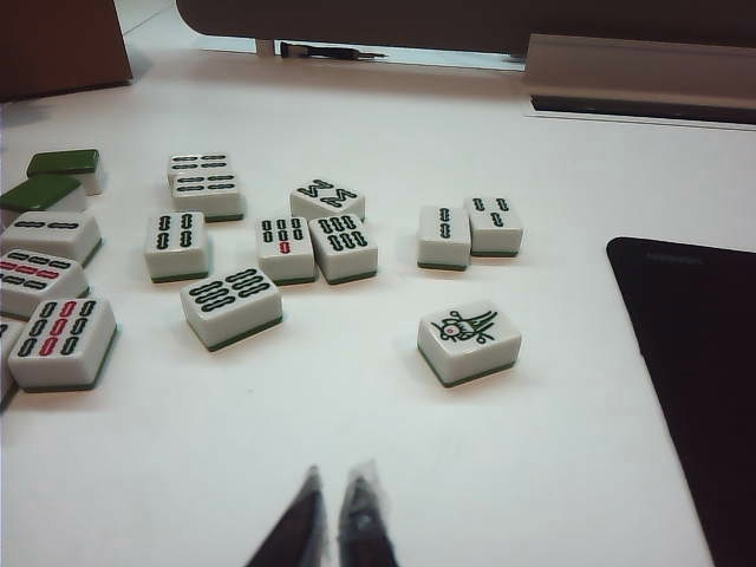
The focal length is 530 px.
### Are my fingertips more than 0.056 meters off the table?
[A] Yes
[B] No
[A] Yes

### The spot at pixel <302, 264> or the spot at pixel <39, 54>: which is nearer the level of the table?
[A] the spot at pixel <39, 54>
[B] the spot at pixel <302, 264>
[B] the spot at pixel <302, 264>

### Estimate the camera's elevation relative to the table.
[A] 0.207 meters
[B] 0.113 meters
[A] 0.207 meters

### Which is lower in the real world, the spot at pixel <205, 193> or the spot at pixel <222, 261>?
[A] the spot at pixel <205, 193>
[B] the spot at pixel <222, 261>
[B] the spot at pixel <222, 261>

